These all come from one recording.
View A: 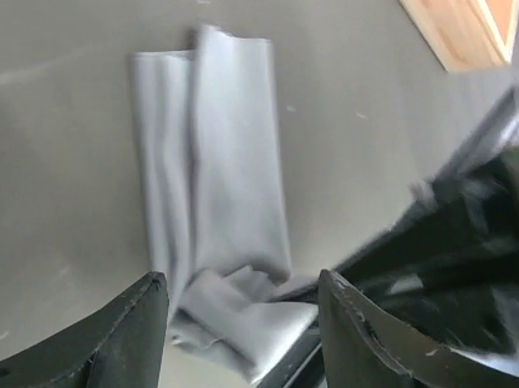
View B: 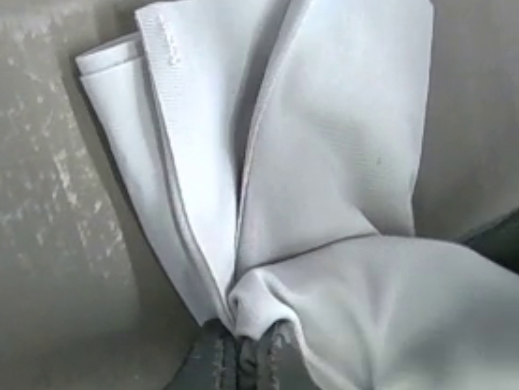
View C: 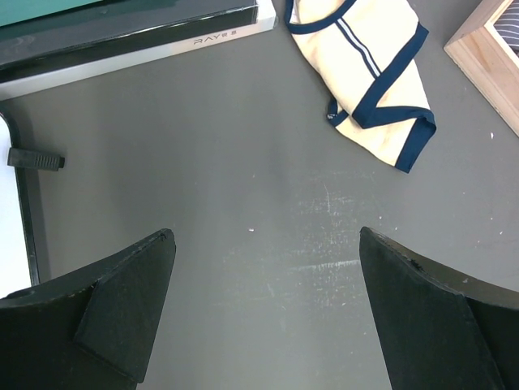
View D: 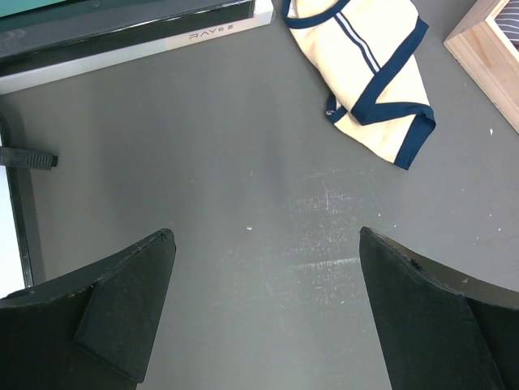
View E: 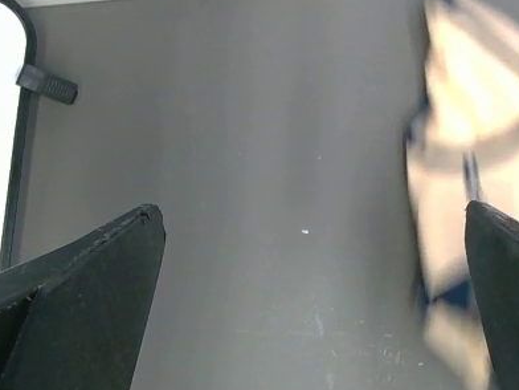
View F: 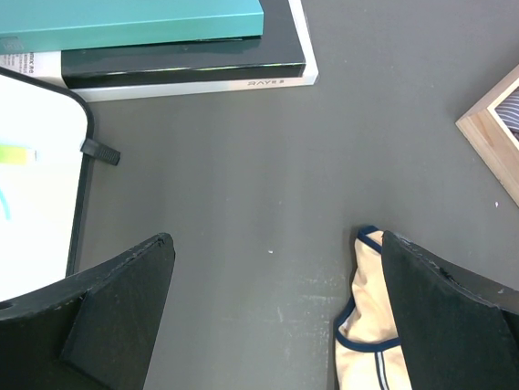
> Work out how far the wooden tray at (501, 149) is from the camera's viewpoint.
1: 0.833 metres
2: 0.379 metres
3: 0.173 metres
2: 0.379 metres
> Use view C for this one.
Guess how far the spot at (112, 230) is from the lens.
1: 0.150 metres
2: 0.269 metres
2: 0.269 metres
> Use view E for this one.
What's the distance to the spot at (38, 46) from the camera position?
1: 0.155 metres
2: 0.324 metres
2: 0.324 metres
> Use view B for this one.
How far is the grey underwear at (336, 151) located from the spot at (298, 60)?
0.019 metres
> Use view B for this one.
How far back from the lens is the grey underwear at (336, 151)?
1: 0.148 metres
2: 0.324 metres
1: 0.148 metres
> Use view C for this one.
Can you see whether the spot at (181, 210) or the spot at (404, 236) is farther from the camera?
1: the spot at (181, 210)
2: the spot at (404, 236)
2: the spot at (404, 236)
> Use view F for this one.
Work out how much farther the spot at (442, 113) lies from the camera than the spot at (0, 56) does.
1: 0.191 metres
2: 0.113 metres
2: 0.113 metres
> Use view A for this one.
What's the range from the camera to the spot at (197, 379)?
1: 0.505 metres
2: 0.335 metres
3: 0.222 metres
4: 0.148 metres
3: 0.222 metres
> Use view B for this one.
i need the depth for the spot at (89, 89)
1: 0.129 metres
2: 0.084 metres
1: 0.129 metres
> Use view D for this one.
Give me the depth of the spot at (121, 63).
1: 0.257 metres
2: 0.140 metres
1: 0.257 metres
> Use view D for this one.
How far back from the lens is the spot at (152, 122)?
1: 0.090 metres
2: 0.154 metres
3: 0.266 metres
3: 0.266 metres
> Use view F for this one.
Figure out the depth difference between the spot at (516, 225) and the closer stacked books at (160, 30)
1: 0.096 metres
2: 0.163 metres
1: 0.096 metres
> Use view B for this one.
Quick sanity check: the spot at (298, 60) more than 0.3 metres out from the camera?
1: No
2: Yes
1: No
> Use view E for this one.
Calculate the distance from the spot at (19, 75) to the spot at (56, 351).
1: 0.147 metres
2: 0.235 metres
2: 0.235 metres
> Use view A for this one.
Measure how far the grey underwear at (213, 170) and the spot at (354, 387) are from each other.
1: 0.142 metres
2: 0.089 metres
1: 0.142 metres
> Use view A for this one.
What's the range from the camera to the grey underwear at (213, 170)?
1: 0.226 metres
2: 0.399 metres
1: 0.226 metres
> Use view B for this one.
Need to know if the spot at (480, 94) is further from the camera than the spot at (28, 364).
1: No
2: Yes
2: Yes
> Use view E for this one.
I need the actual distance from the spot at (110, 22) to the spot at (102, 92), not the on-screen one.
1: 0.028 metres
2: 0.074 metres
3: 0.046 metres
3: 0.046 metres
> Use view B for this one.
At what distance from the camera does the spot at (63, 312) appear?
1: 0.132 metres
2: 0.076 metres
1: 0.132 metres
